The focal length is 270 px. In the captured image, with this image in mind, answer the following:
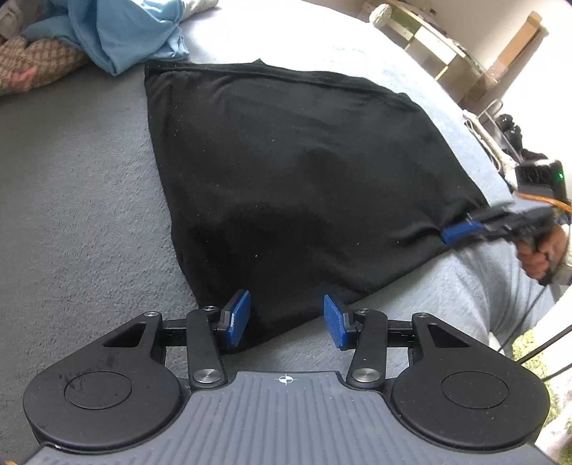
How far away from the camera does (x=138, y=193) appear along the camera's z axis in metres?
0.158

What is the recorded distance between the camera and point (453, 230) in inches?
10.69

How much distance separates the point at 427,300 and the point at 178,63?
0.338 meters

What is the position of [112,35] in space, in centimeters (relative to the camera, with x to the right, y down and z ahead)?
(-18.0, -20.4, 17.5)

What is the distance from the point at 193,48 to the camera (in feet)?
0.878

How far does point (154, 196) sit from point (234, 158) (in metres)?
0.068

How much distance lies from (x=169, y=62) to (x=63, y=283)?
0.746 feet

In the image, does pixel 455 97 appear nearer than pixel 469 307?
No

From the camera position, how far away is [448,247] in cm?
26.6

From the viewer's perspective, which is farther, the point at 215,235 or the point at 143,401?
the point at 215,235

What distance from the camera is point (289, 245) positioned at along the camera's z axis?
0.185 meters

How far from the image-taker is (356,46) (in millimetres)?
512

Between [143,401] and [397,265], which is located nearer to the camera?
[143,401]

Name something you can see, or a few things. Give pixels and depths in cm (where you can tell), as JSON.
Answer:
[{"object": "grey bed cover", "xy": [72, 214], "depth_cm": 13.2}, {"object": "patterned knit", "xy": [32, 61]}, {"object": "light blue cloth", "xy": [125, 32], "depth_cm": 18.6}, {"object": "black garment", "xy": [304, 172], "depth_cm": 22.2}]

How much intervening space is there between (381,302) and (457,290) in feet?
0.377

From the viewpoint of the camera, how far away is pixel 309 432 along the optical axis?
1.76 inches

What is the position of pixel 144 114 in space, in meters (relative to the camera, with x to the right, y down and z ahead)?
(-0.120, -0.099, 0.188)

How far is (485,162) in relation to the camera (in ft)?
1.660
